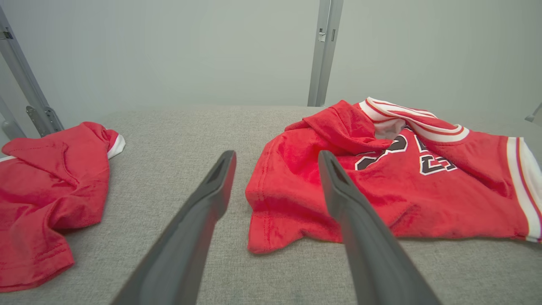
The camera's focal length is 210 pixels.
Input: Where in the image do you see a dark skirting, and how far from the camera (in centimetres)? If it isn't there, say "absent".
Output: absent
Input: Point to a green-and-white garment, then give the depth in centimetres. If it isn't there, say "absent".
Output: absent
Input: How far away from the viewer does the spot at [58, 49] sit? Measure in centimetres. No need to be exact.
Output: Around 62 centimetres
